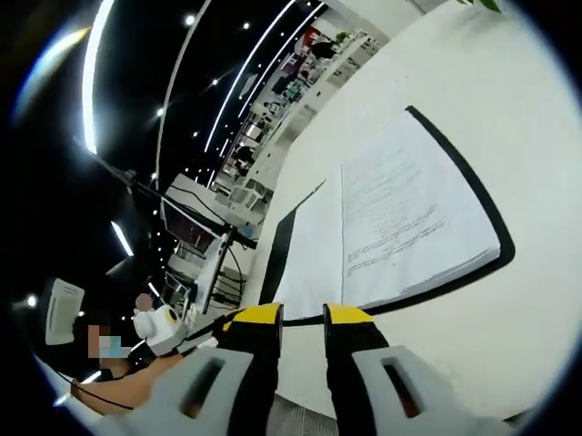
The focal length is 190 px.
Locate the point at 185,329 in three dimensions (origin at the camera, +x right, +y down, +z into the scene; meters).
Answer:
(-0.196, 0.185, 0.251)

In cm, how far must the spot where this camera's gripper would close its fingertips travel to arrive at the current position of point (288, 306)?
21.9

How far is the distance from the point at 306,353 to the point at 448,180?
0.284 metres

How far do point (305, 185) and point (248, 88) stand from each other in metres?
6.289

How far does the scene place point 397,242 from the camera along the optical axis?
186 mm

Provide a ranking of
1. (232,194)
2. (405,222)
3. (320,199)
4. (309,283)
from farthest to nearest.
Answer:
(232,194), (320,199), (309,283), (405,222)

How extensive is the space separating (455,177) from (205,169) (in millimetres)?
5821

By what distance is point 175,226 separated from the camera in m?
0.638

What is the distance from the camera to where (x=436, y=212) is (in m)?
0.156

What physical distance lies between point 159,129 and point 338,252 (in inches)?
140.92

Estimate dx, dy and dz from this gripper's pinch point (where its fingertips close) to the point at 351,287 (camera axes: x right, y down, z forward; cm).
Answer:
(6.0, 1.7, 9.1)

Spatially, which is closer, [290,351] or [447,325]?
[447,325]

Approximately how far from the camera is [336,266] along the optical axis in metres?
0.262

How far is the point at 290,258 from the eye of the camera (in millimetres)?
415

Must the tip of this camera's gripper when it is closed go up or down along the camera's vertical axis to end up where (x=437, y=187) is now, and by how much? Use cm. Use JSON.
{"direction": "up", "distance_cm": 9.9}

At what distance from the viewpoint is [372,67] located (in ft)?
1.846

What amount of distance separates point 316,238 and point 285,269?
0.361 feet

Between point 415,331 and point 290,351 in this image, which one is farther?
point 290,351

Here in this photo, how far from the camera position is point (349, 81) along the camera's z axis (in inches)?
29.18

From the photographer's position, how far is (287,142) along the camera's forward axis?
2818 mm

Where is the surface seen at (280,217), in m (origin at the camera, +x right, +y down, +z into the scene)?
(-0.059, -0.015, 0.622)

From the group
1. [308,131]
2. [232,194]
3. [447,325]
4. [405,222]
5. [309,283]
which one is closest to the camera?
[447,325]

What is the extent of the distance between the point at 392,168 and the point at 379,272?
0.496 feet

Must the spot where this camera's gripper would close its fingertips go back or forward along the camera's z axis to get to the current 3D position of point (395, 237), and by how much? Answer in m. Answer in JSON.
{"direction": "forward", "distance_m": 0.068}

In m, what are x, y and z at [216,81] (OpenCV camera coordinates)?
(-1.916, -3.303, 3.297)

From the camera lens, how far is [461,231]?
123mm
